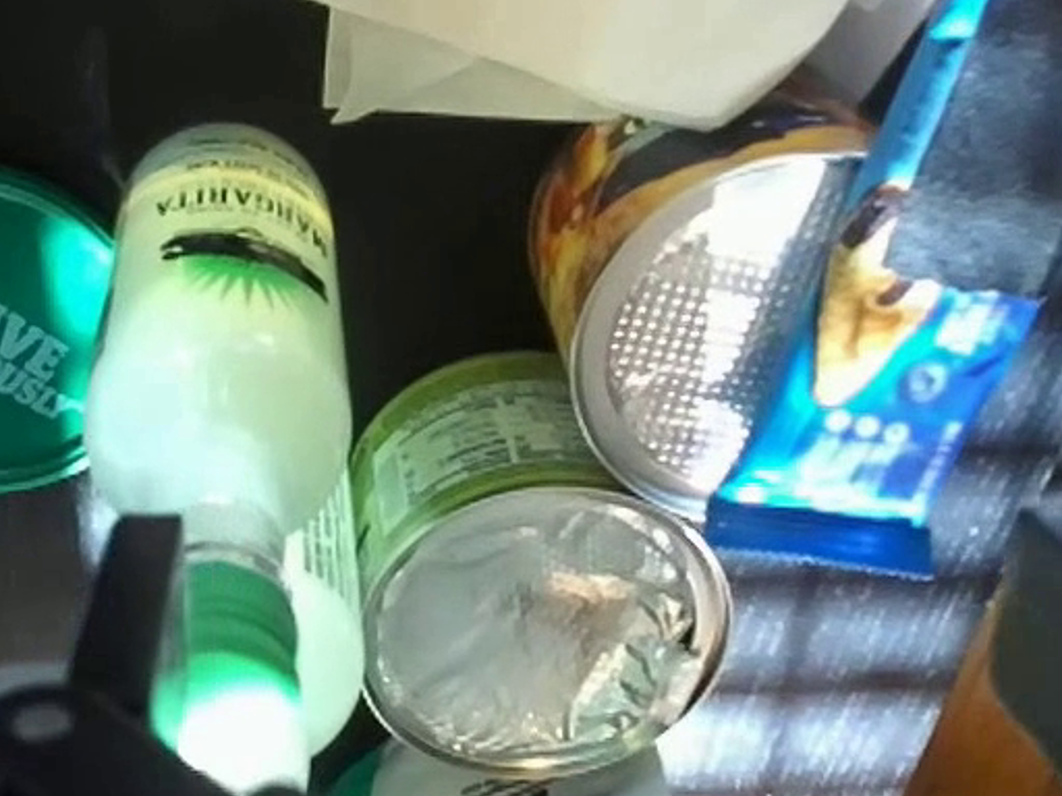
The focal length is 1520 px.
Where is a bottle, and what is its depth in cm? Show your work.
Pixel: (218, 403)
Endpoints: (91, 464), (345, 452)
Size in pixels = sqrt((345 - 91)^2 + (464 - 452)^2) = 254 px
True size ≈ 4.4 cm
Depth = focal length * true size / size in pixels = 1520 * 4.4 / 254 = 26.3 cm
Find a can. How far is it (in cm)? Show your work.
Pixel: (542, 585)
Endpoints: (374, 419), (636, 751)
Size in pixels = sqrt((636 - 374)^2 + (751 - 419)^2) = 423 px
True size ≈ 10.2 cm
Depth = focal length * true size / size in pixels = 1520 * 10.2 / 423 = 36.7 cm
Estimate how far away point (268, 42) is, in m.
0.340
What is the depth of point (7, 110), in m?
0.345
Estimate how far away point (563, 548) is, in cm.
33.8
